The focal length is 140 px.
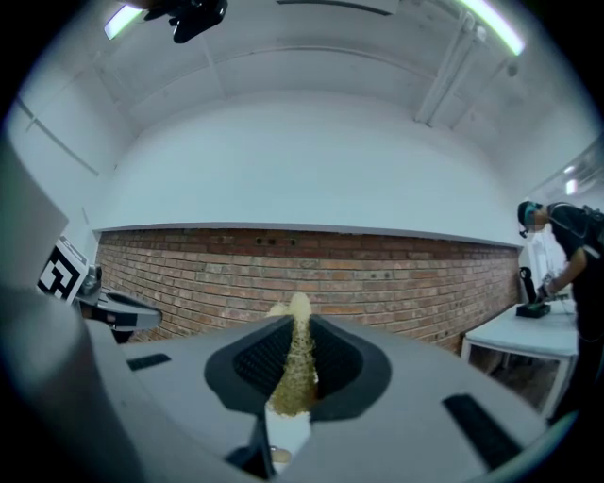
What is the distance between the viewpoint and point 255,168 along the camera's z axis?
0.747m

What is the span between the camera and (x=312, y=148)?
0.796m

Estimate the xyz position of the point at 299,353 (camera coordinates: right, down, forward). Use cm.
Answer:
(-0.3, 8.8, 9.7)

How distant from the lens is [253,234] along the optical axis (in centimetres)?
78.3

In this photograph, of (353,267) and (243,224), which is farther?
(353,267)

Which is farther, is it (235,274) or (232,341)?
(235,274)

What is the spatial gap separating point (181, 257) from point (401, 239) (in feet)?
4.538

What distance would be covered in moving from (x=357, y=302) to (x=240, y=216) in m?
0.738

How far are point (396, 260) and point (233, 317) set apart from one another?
961mm

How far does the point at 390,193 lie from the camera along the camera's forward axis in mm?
716

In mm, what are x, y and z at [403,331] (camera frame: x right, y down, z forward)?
(561, 500, 628)

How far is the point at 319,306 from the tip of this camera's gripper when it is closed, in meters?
0.637

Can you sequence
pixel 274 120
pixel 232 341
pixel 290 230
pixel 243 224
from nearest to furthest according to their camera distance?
pixel 232 341 < pixel 243 224 < pixel 290 230 < pixel 274 120

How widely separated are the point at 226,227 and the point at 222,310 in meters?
0.451

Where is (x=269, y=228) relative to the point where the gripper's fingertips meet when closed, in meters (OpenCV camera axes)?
(-0.170, -0.126, 0.614)

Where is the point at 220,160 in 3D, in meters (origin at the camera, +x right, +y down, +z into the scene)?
(-0.540, -0.533, 0.772)

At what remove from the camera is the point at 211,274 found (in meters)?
0.715

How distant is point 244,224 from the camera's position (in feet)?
2.249

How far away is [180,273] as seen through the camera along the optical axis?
709 mm

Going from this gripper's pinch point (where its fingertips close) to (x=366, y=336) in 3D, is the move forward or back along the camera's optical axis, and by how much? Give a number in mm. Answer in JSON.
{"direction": "back", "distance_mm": 38}

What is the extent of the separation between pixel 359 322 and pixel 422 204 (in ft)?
2.567

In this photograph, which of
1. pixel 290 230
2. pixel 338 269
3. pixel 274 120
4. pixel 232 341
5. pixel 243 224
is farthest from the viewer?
pixel 274 120

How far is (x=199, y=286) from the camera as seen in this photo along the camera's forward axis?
2.272 ft

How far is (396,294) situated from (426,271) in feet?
0.899

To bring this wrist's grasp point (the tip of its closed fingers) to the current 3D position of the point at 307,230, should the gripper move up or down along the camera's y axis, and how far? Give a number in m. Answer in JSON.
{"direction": "up", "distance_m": 0.115}

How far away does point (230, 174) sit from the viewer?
2.423 feet

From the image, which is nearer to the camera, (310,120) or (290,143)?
(290,143)
